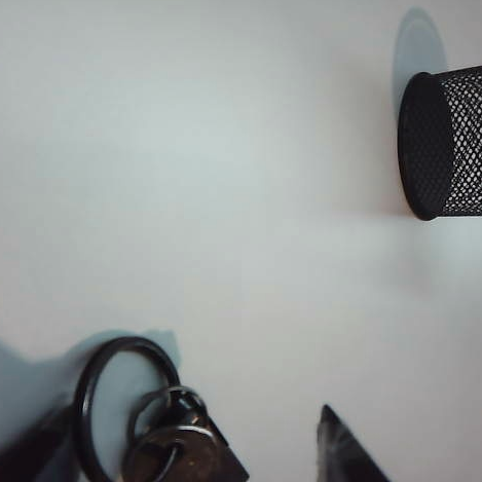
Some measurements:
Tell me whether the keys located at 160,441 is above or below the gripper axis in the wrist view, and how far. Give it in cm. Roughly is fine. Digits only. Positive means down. 2
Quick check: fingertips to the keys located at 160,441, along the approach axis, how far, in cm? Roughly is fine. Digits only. 1
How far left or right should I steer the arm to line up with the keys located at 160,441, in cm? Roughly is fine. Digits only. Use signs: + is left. 1
